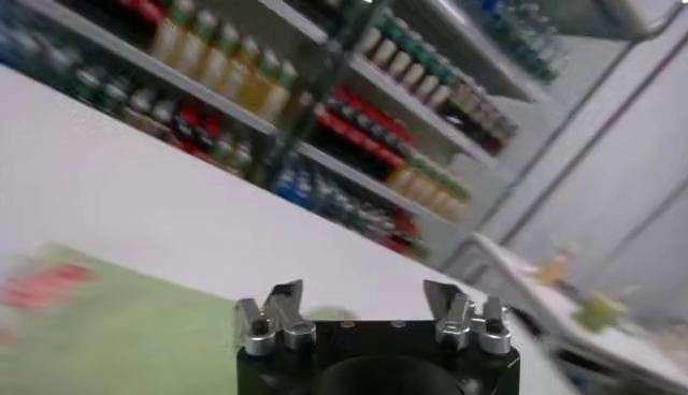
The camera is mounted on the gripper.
point (383, 126) depth (from camera): 1.4 m
dist point (498, 205) to point (203, 27): 1.3 m
Distance (point (294, 32), point (390, 258)): 1.1 m
camera-to-point (294, 32) distance: 1.4 m
depth at point (498, 205): 1.6 m
nearest to cam (point (203, 27)|point (56, 305)): point (56, 305)
point (56, 305) ↔ point (618, 38) distance: 1.9 m
